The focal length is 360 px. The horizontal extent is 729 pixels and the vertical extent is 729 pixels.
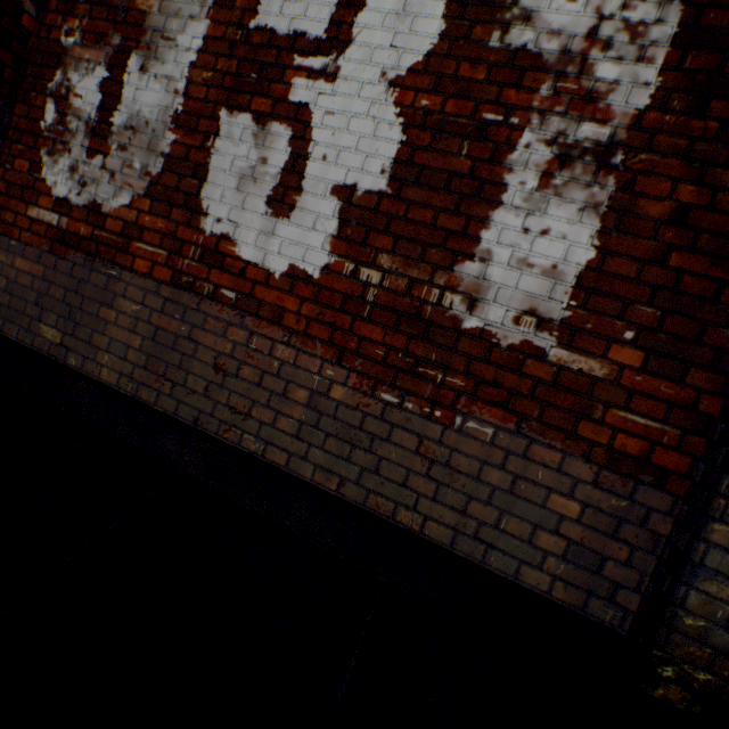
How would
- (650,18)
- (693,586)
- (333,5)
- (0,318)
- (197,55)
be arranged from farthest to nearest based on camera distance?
(0,318), (197,55), (333,5), (650,18), (693,586)

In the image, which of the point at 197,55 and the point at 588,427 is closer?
the point at 588,427

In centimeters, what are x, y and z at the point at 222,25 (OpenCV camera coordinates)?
(-84, -202, 217)

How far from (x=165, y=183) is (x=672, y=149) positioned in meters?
2.66

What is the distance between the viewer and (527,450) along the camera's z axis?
1716 mm

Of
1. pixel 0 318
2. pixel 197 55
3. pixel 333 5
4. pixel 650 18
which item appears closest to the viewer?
pixel 650 18

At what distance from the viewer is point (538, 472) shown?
5.59ft

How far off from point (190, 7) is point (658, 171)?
9.11ft

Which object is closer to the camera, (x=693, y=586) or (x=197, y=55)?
(x=693, y=586)

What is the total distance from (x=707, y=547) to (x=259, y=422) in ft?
6.73

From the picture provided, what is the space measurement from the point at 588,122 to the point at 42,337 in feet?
11.3

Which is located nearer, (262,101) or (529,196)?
(529,196)

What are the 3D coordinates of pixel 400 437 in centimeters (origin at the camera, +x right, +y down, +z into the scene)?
(18, 38, 187)

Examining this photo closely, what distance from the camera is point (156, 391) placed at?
2.24 m

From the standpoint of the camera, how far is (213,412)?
7.03 feet

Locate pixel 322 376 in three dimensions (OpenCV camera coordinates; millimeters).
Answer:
(-225, 65, 1977)

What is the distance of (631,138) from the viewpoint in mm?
1629

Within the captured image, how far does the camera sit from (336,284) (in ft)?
6.45

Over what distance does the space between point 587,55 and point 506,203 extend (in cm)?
74

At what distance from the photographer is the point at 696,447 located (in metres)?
1.55

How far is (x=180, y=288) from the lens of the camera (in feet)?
7.26

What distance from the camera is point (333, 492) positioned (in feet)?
6.40

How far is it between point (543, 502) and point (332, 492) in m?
1.04
